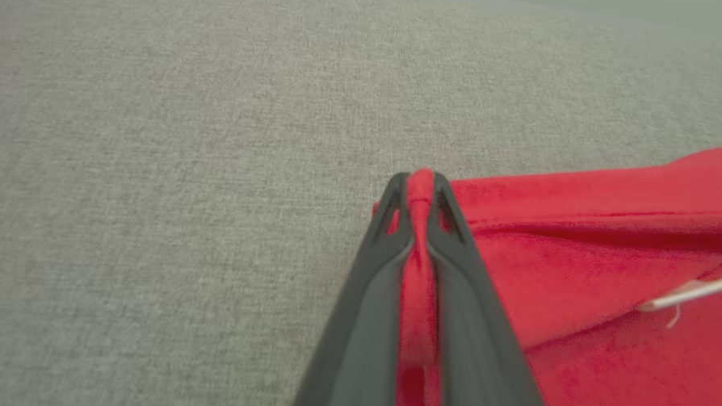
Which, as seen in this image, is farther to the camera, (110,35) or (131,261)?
(110,35)

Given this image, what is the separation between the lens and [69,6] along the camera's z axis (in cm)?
23.6

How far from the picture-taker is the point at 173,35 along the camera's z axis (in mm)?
218

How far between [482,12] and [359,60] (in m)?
0.131

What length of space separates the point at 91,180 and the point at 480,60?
199 millimetres

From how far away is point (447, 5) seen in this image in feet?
0.919

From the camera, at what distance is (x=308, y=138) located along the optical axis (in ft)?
0.575

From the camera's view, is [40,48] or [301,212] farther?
[40,48]

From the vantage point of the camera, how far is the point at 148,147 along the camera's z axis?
6.62 inches

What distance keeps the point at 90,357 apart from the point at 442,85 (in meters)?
0.181

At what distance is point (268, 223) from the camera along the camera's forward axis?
15.0cm

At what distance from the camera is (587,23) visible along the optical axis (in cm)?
27.7

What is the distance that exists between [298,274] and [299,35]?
151 millimetres

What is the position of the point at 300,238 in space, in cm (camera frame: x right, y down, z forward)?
(-2.2, 1.3, 14.7)

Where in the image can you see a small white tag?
[693, 291]

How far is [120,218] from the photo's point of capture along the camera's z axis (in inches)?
5.84

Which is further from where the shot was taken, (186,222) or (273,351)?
(186,222)

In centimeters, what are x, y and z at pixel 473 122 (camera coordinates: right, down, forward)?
(5.6, -4.0, 18.8)
